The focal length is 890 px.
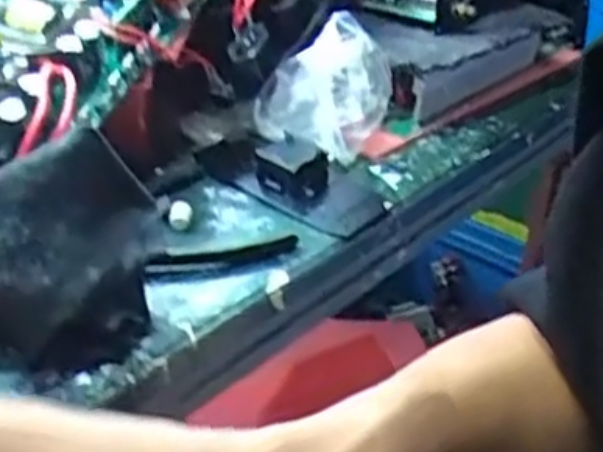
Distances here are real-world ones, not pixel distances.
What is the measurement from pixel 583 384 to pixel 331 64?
12.38 inches

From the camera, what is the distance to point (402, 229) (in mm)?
587

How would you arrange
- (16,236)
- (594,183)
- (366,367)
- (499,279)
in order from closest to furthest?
(594,183) → (16,236) → (366,367) → (499,279)

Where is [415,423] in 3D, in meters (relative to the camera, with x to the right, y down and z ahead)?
(0.035, 0.060, 0.269)

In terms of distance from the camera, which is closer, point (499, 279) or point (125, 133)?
point (125, 133)

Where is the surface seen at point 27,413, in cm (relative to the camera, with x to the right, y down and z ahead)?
(-6.5, 4.5, 21.7)

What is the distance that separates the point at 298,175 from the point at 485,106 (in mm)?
188

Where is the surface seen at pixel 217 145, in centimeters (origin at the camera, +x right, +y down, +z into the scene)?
(-5.8, -5.6, 62.3)

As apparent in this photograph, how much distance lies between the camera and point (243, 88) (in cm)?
61.5

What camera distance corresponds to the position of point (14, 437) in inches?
8.12

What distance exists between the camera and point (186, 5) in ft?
1.910

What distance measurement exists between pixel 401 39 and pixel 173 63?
0.160 meters

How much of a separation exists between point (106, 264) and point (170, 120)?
0.648 ft

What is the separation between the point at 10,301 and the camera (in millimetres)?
449

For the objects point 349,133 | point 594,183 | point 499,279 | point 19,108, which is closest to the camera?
point 594,183

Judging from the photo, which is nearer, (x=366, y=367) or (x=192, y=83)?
(x=192, y=83)

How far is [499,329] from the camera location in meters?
0.364

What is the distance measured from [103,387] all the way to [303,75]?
26.0 centimetres

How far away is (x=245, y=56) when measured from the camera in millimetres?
606

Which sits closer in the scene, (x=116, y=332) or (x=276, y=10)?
(x=116, y=332)

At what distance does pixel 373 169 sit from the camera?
604mm

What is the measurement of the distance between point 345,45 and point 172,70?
0.116 meters

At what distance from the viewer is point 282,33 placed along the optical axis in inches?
24.10
